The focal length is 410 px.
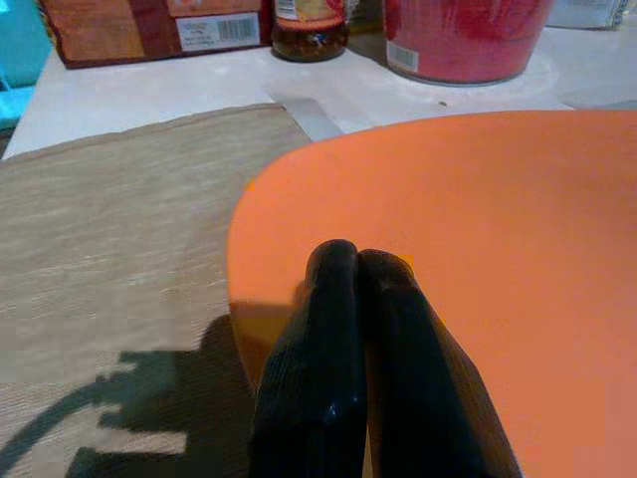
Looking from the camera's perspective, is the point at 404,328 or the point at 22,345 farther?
the point at 22,345

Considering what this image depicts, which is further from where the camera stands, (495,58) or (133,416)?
(495,58)

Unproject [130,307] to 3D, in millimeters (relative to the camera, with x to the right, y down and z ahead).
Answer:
(-67, 25, 141)

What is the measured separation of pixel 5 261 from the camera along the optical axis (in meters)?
0.159

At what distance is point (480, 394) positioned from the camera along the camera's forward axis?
6.3 centimetres

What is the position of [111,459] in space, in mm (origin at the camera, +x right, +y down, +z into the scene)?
(-55, 58, 105)

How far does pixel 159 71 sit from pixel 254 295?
258 mm

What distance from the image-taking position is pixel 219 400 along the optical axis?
11.5 cm

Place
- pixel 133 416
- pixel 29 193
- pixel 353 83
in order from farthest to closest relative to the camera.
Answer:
pixel 353 83
pixel 29 193
pixel 133 416

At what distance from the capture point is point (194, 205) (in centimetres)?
18.1

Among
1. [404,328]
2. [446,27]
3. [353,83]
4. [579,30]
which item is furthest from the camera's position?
[579,30]

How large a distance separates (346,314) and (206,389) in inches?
2.67

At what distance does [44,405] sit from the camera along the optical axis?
11.6cm

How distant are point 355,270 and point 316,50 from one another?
0.271 metres

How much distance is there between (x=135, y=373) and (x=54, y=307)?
46 millimetres

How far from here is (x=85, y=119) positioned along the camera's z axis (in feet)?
0.840

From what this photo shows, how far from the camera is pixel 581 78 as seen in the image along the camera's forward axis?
278 millimetres

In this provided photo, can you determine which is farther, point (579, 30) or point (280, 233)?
point (579, 30)

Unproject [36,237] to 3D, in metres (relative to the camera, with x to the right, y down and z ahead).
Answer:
(-0.121, 0.000, 0.169)

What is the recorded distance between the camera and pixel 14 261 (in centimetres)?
15.9

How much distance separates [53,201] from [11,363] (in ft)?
0.291

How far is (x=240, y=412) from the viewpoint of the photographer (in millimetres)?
112

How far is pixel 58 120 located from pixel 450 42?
0.256 meters
